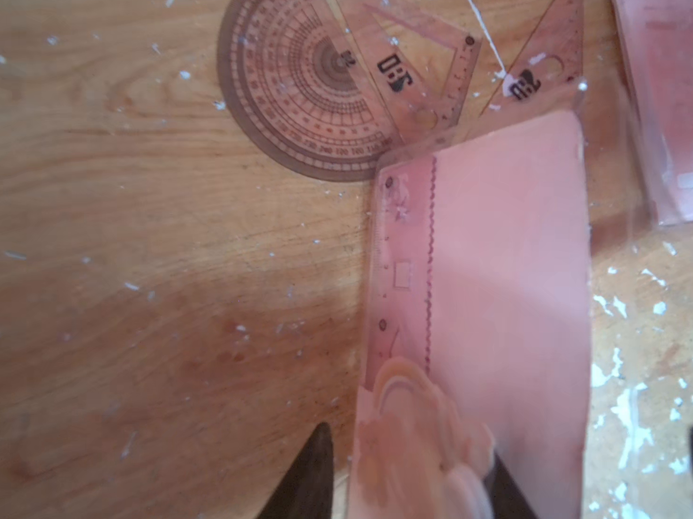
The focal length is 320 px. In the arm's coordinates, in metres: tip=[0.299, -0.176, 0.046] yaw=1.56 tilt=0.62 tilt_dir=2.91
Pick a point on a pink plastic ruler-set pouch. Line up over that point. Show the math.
Pink plastic ruler-set pouch: at (691, 31)
Spot straight below the gripper: (380, 405)
Error right in the picture ≈ 0.160 m
Error up in the picture ≈ 0.170 m
Picture right, in the arm's axes = (cos(yaw), sin(yaw)) = (cos(1.56), sin(1.56)) = (0.011, 1.000)
Picture up, in the arm's axes = (-sin(yaw), cos(yaw)) = (-1.000, 0.011)
Move = error right × picture right + error up × picture up = 0.160 × (0.011, 1.000) + 0.170 × (-1.000, 0.011) = (-0.168, 0.162) m
Target = tip + move = (0.299, -0.176) + (-0.168, 0.162) = (0.131, -0.014) m
Length of the move = √((-0.168)² + 0.162²) = 0.233 m
Lined up before moving (within 0.02 m)? 0.233 ≥ 0.02, so no
